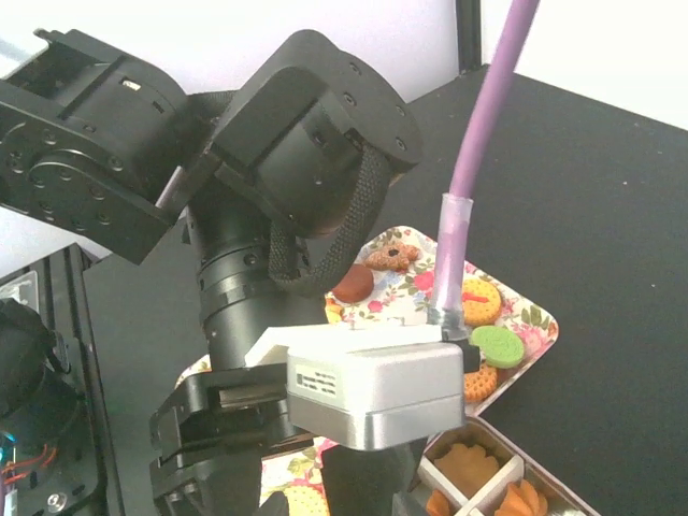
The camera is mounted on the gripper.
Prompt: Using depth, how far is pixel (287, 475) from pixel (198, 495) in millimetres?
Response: Pixel (198, 495) lies at a distance from pixel (287, 475) of about 230 mm.

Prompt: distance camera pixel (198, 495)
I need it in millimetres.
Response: The camera is separated from pixel (198, 495) by 152 mm.

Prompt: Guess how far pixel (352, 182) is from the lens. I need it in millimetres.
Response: Along the camera's viewing axis, pixel (352, 182) is 175 mm out.

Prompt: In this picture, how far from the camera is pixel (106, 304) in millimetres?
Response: The camera's distance to pixel (106, 304) comes out to 559 mm.

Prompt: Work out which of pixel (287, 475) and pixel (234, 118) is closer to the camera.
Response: Between pixel (234, 118) and pixel (287, 475), the nearer to the camera turns out to be pixel (234, 118).

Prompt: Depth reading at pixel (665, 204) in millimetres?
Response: The range from the camera to pixel (665, 204) is 480 mm.

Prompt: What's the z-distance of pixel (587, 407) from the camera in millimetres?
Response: Pixel (587, 407) lies at roughly 352 mm from the camera.

